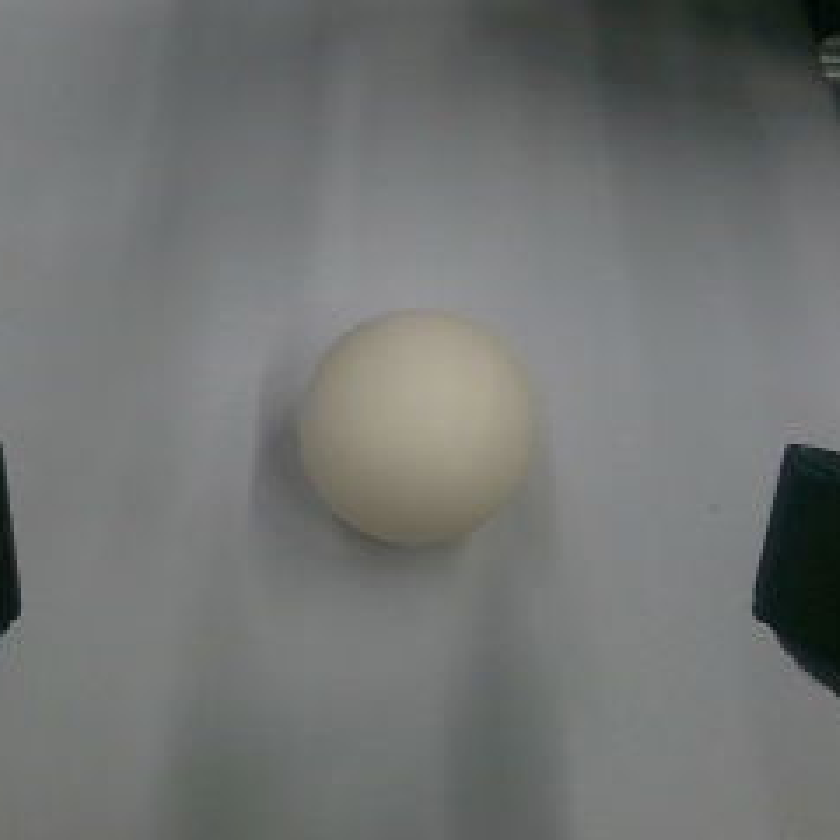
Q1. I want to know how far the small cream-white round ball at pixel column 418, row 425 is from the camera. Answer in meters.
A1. 0.117

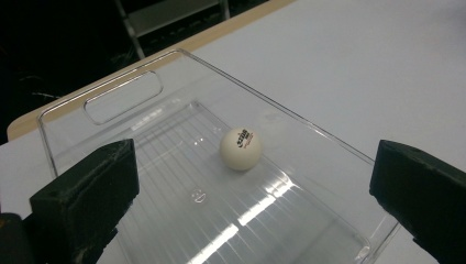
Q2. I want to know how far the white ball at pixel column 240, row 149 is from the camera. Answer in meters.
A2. 0.218

